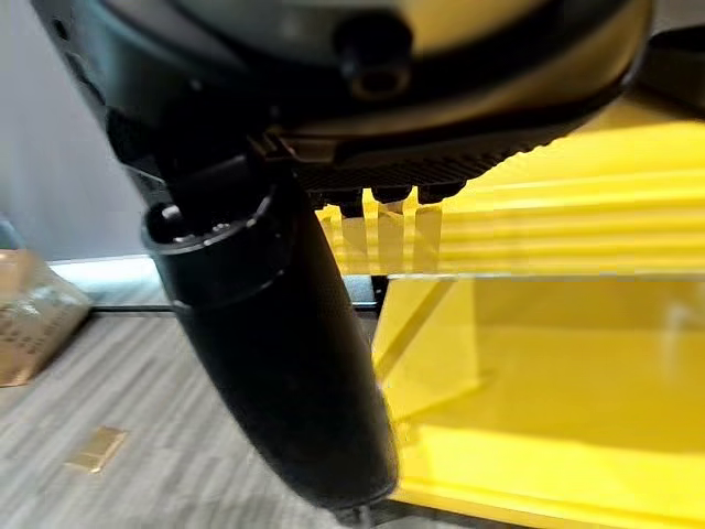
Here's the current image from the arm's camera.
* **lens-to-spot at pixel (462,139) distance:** 61 mm
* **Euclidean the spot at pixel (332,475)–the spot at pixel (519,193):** 181 mm
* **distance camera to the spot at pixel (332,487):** 91 mm
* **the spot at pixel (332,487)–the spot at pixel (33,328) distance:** 1559 mm
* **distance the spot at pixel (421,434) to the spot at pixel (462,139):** 541 mm
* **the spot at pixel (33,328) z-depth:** 1169 mm
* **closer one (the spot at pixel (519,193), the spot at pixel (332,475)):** The spot at pixel (332,475)
